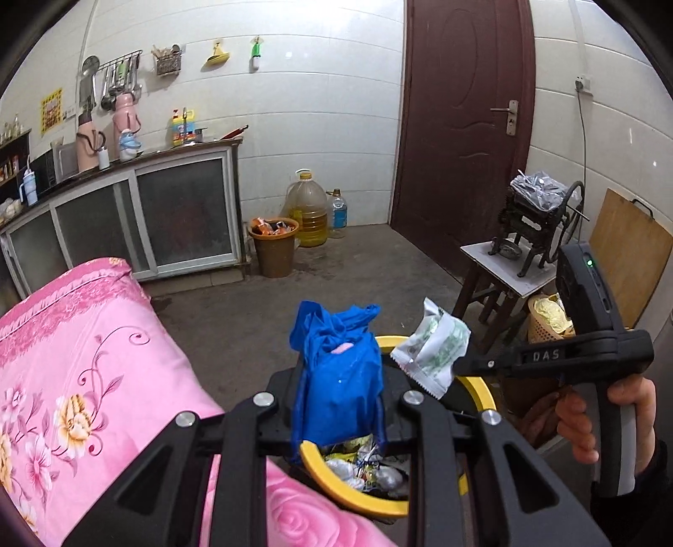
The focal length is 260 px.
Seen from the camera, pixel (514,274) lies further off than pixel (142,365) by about 0.5 meters.
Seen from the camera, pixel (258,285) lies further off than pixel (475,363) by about 1.1 meters.
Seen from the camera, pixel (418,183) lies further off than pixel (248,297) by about 0.4 meters.
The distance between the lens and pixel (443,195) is 1.5 meters.
